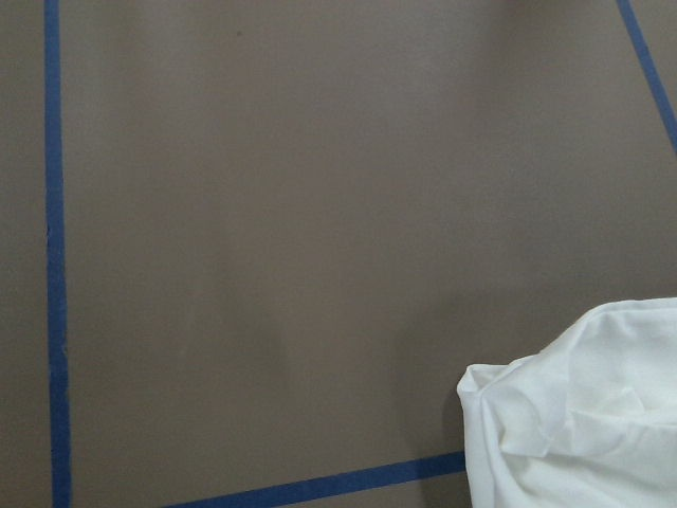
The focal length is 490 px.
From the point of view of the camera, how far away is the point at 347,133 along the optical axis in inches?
12.35

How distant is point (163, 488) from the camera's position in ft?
0.827

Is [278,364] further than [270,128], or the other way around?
[270,128]

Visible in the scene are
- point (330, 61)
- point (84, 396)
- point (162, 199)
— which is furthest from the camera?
point (330, 61)

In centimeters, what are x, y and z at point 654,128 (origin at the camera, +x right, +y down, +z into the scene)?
(21.1, -8.6, 32.8)

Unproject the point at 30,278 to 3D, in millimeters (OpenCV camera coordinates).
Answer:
(-175, 12, 278)

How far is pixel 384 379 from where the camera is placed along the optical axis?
0.274 metres

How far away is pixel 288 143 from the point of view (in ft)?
1.016

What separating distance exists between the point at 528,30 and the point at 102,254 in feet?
1.041

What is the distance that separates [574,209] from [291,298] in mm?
185

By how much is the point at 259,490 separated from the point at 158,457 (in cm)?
5.6

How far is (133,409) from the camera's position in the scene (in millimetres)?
262

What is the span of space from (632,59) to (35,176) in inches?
15.72

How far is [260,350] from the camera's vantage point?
0.900 ft

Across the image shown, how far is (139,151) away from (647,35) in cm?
35.8

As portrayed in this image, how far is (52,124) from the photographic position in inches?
11.96

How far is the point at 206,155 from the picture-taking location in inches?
11.99

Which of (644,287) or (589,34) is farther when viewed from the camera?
(589,34)

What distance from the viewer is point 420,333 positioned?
28.2 centimetres

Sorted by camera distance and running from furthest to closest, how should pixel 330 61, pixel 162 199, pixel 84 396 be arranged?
pixel 330 61 > pixel 162 199 > pixel 84 396

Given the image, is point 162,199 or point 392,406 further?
point 162,199

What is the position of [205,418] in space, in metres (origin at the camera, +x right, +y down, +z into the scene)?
(-0.071, 0.086, 0.263)

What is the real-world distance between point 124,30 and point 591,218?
12.83 inches
